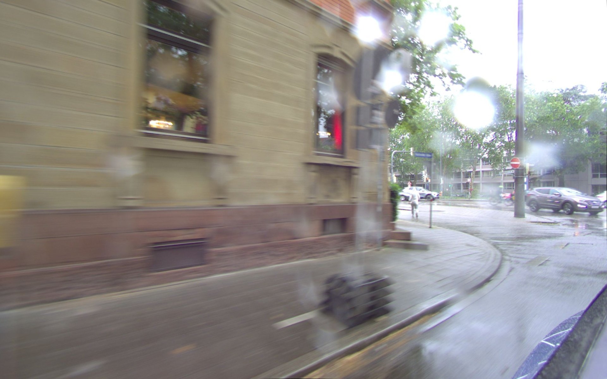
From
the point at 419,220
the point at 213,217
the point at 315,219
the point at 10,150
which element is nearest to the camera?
the point at 10,150

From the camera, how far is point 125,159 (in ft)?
12.8

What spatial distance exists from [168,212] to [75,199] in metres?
1.03

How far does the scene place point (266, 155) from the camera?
531cm

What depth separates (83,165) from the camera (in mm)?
3671

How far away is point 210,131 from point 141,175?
1.21m

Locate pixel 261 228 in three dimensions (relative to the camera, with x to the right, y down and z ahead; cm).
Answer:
(-62, 67, 513)

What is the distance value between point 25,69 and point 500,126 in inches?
2365

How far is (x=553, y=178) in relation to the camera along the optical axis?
223ft

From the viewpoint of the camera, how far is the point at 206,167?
4639 millimetres

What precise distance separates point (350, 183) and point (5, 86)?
17.8 feet

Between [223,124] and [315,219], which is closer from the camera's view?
[223,124]

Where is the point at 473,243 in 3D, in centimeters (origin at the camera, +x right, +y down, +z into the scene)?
(484, 156, 872)

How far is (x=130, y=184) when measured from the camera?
3937 millimetres

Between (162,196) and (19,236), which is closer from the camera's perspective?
(19,236)

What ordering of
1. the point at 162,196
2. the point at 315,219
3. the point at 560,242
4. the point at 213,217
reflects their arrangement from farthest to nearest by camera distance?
the point at 560,242 > the point at 315,219 > the point at 213,217 > the point at 162,196

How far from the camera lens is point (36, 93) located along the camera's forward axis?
341 cm

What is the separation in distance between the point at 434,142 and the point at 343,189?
6606 centimetres

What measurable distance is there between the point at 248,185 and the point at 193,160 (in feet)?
3.17

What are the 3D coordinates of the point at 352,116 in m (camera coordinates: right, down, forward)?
(1.13, -1.44, 6.71)

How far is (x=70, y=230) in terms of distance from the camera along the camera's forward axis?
353cm

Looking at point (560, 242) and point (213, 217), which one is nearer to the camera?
point (213, 217)

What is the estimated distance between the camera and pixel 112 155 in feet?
12.6
